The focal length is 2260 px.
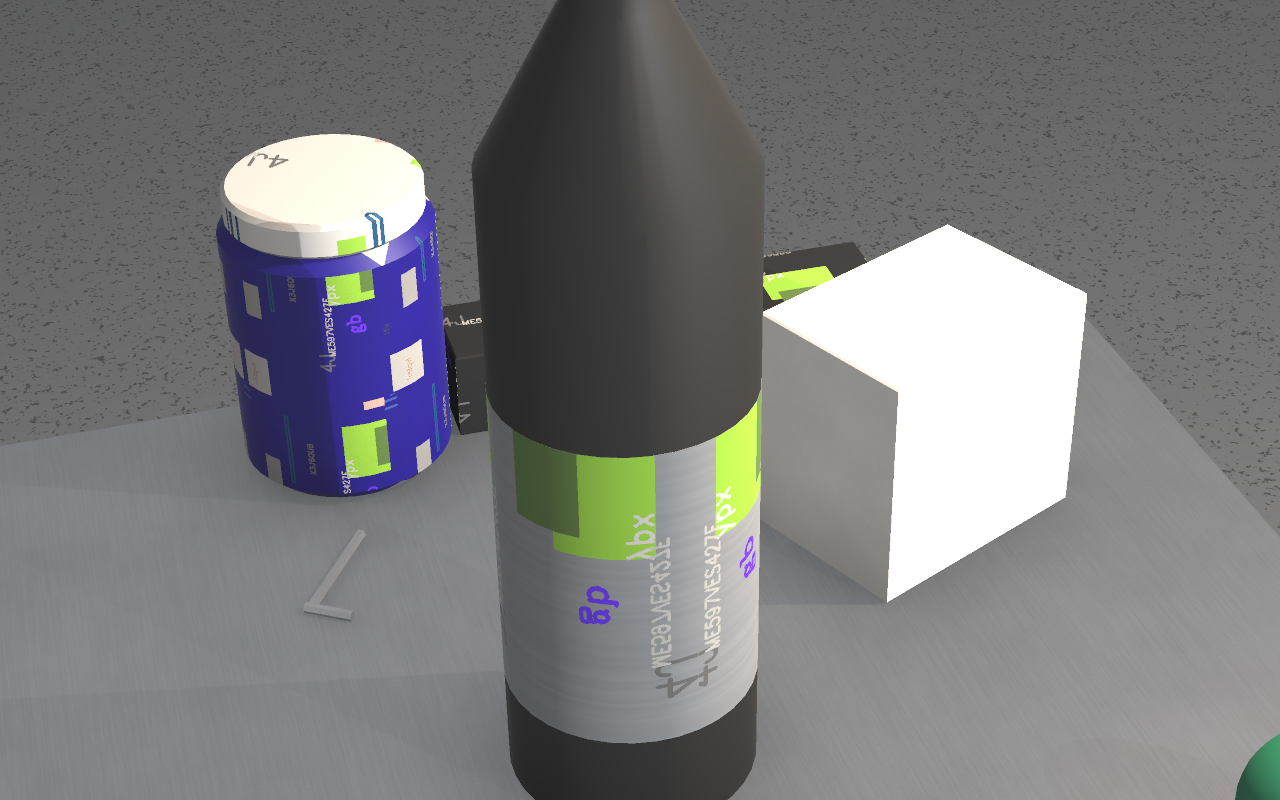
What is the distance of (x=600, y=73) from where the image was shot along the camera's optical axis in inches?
25.09

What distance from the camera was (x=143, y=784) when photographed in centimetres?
79.3

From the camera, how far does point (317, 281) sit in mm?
870

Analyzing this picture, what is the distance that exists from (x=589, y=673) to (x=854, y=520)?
17.0cm

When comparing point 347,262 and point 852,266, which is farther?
point 852,266

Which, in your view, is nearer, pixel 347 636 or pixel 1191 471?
pixel 347 636

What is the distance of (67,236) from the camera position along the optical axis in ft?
9.087

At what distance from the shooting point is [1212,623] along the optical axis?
85.7 centimetres

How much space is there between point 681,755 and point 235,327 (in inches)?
10.79

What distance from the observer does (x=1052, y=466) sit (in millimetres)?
907

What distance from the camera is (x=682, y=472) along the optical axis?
692 mm

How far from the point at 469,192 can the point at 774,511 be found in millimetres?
1983

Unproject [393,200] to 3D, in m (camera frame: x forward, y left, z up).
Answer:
(0.878, 0.096, 0.077)

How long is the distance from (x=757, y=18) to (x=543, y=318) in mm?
2668

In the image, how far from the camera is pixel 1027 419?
88.0 centimetres

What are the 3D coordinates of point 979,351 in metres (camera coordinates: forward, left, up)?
(0.839, -0.126, 0.018)

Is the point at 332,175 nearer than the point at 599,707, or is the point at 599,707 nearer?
the point at 599,707
